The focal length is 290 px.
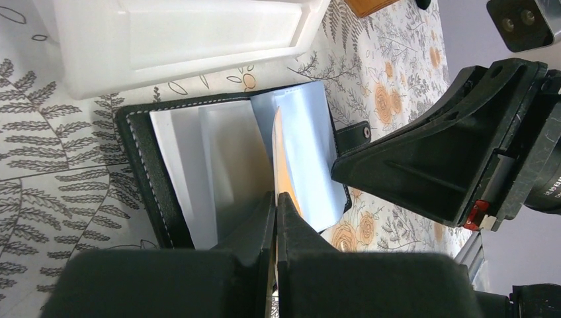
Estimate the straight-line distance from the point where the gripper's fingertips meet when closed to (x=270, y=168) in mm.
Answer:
18

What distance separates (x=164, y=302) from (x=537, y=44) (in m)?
0.243

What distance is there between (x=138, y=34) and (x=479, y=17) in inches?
28.69

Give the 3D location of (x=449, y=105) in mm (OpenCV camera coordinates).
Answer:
(112, -38, 189)

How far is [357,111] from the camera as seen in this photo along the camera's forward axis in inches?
10.53

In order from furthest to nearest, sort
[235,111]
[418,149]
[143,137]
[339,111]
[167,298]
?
[339,111]
[418,149]
[235,111]
[143,137]
[167,298]

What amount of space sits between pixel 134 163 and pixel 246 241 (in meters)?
0.059

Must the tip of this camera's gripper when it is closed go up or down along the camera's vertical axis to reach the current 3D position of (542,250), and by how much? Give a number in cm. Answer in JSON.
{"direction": "down", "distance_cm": 15.7}

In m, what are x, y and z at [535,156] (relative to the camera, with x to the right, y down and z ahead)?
(0.136, -0.003, 0.151)

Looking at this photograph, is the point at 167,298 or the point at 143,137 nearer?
the point at 167,298

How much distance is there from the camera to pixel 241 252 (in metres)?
0.073

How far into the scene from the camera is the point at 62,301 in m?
0.030

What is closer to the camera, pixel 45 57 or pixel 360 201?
pixel 45 57

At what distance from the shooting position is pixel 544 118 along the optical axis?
0.147 meters

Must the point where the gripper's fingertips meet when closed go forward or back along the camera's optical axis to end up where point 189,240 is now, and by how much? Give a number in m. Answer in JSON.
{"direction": "back", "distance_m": 0.027}

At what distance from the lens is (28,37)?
0.096m

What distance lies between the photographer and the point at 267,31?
12.9 centimetres

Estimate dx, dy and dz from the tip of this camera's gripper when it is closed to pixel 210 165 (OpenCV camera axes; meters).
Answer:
(-0.031, -0.017, -0.017)

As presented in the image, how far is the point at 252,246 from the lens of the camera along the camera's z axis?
7.9 cm

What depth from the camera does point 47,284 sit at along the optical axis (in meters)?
0.092

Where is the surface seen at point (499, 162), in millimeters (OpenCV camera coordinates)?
(123, 0, 159)

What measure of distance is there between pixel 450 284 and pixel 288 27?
13.4 centimetres

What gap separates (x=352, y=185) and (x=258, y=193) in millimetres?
72

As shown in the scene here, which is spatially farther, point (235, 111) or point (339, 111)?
point (339, 111)

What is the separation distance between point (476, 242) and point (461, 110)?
0.559 meters

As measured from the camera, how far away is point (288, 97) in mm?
168

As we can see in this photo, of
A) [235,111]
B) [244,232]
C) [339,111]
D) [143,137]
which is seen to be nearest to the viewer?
[244,232]
